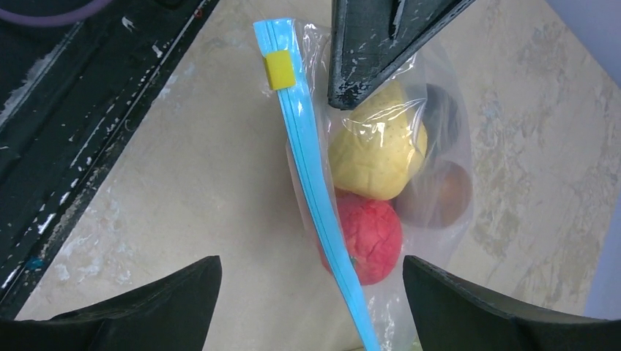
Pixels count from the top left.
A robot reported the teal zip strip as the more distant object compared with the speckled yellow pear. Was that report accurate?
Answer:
No.
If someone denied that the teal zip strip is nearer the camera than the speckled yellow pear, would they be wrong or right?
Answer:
Wrong.
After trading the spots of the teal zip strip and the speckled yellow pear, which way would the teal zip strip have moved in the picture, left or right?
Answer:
Right.
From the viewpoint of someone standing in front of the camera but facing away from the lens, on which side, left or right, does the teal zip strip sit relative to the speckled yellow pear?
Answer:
Left.
